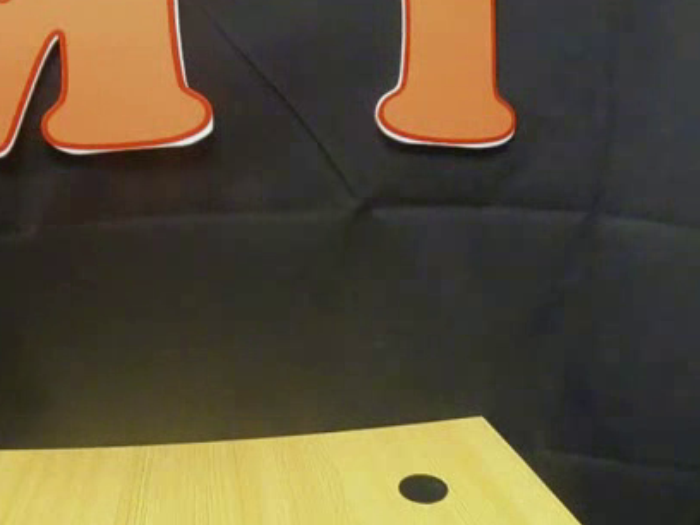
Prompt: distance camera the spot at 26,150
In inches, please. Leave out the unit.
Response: 16.3

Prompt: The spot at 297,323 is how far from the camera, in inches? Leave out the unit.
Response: 22.4

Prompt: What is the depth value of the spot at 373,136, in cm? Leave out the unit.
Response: 52.9

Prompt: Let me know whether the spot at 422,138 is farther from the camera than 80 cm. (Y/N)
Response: N.

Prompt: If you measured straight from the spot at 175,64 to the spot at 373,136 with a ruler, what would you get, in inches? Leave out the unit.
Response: 7.8

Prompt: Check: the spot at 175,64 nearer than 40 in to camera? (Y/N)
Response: Y.

